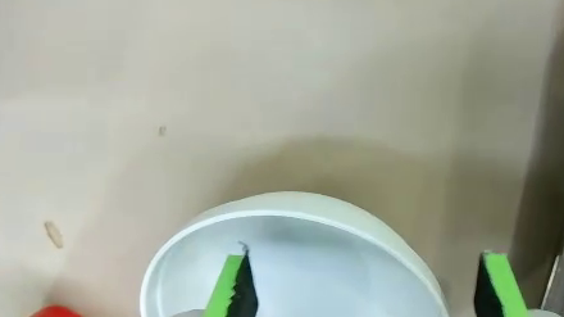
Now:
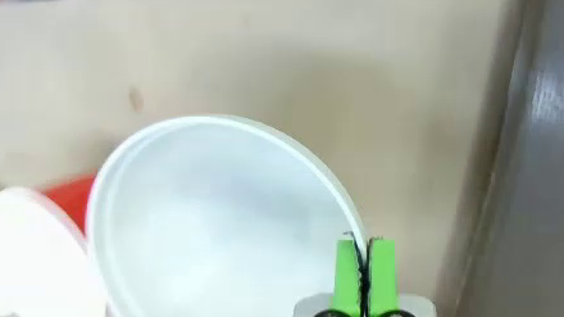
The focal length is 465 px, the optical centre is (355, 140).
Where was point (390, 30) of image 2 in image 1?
[380, 137]
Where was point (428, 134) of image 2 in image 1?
[447, 272]
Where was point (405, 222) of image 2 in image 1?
out of view
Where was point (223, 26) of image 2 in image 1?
[135, 143]
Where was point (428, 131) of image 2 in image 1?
[447, 269]
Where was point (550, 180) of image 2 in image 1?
out of view
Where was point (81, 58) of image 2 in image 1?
out of view
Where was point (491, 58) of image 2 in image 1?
[537, 164]
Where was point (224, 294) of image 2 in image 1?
out of view
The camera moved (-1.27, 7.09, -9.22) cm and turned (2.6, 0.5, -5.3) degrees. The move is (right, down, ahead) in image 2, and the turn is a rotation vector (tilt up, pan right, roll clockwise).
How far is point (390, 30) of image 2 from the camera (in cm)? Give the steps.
Match in image 1: (380, 137)
Lens distortion: small
Corrected for the turn = (380, 137) rotated by (-2.6, -0.5, 5.3) degrees = (375, 160)
Shift in y = 160 - 30 = 130 px
Pixels from centre = 160 - 140 = 20 px
Depth = (focal length * move down - pixels from centre * move ahead) / shift = (465 * 7.09 - 20 * (-9.22)) / 130 = (3296.85 - (-184.4)) / 130 = 3481.25 / 130 = 26.8 cm
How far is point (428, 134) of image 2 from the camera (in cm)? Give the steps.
Match in image 1: (447, 272)
Lens distortion: small
Corrected for the turn = (447, 272) rotated by (-2.6, -0.5, 5.3) degrees = (430, 303)
Shift in y = 303 - 134 = 169 px
Pixels from centre = 303 - 140 = 163 px
Depth = (focal length * move down - pixels from centre * move ahead) / shift = (465 * 7.09 - 163 * (-9.22)) / 169 = (3296.85 - (-1502.86)) / 169 = 4799.71 / 169 = 28.4 cm
